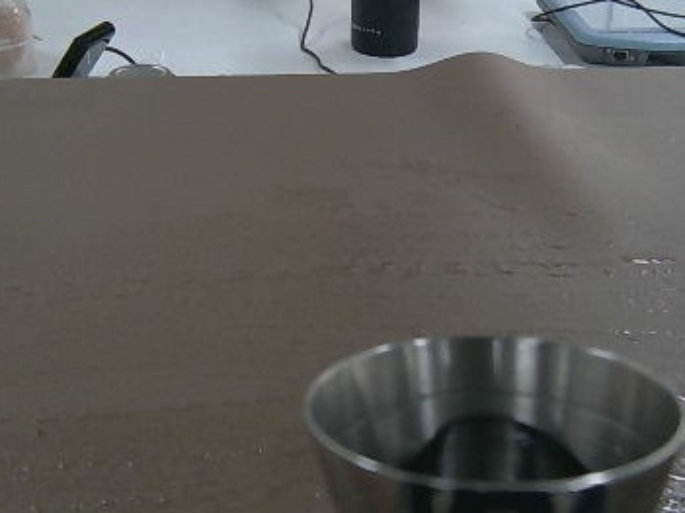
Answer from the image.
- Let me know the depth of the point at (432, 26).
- roughly 101.5 centimeters
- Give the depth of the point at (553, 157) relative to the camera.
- roughly 46.3 centimeters
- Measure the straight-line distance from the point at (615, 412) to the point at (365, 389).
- roughly 4.8 centimeters
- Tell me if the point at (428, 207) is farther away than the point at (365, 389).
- yes
